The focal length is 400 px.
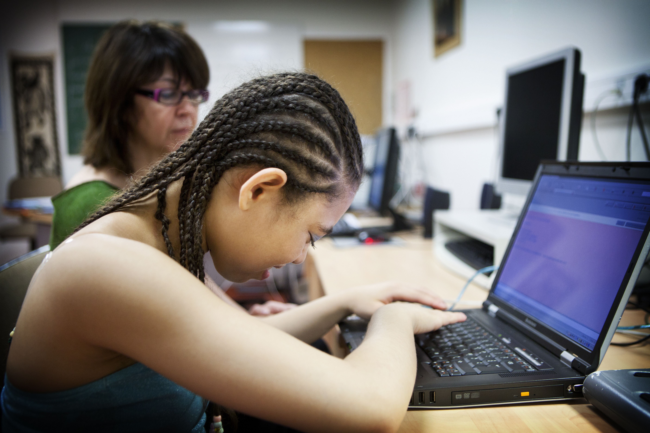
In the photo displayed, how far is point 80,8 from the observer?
3613 mm

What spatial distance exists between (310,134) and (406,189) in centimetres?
248

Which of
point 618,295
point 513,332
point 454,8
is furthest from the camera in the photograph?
point 454,8

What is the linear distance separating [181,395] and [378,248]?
3.35 feet

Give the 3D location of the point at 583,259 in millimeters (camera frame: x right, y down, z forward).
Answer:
(412, 69, 641)

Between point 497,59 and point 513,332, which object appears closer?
point 513,332

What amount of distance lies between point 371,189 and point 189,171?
163 cm

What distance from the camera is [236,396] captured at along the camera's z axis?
44 centimetres

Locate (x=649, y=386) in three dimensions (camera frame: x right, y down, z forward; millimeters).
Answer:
(386, 202, 480)

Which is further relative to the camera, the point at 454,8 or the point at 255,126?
the point at 454,8

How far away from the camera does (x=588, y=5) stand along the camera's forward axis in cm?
121

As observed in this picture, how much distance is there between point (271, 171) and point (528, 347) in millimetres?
484

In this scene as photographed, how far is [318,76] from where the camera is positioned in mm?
628

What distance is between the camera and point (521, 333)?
2.28 ft

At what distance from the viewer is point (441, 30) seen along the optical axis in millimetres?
2375

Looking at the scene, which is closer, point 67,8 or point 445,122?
point 445,122

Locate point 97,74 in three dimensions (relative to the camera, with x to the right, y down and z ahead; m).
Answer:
(-0.65, -0.41, 1.15)

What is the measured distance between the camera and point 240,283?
2.08m

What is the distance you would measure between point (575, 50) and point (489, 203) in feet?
2.31

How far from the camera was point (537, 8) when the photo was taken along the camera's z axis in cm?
146

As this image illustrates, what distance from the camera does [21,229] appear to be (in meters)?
3.29

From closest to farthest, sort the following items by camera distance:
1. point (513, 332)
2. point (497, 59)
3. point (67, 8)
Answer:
1. point (513, 332)
2. point (497, 59)
3. point (67, 8)

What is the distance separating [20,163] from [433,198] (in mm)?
3976
